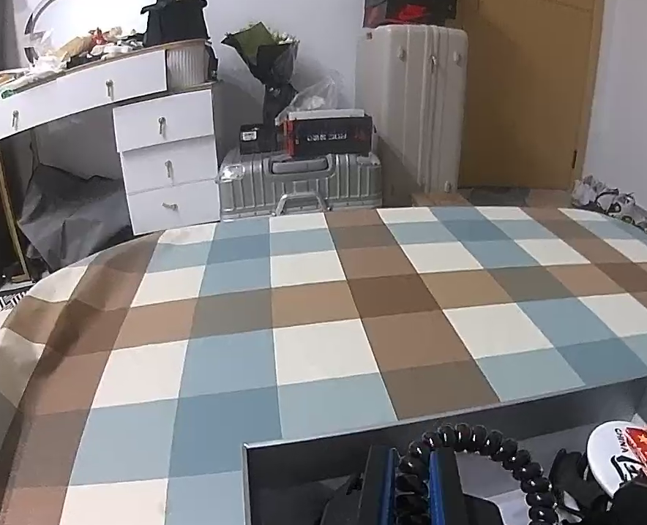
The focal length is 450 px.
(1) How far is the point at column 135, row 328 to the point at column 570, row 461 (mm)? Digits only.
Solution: 312
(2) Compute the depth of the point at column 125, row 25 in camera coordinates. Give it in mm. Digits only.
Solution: 1509
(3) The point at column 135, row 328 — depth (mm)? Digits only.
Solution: 334
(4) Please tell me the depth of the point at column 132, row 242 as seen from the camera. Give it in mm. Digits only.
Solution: 476
